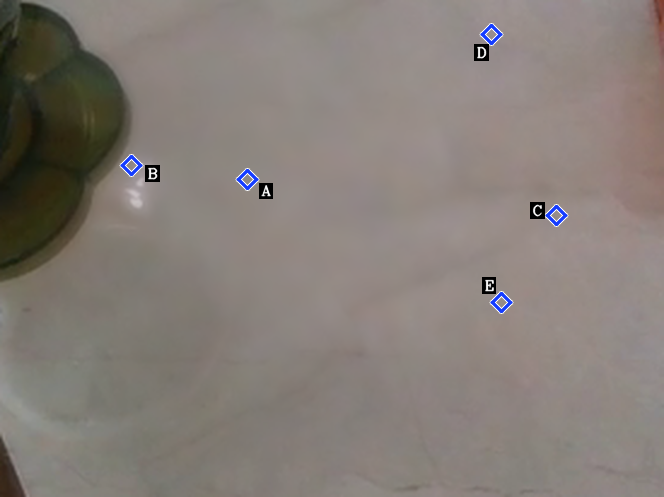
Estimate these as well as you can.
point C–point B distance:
175mm
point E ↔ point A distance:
116mm
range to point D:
415mm
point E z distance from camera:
347mm
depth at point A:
392mm
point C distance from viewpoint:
364mm
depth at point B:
403mm
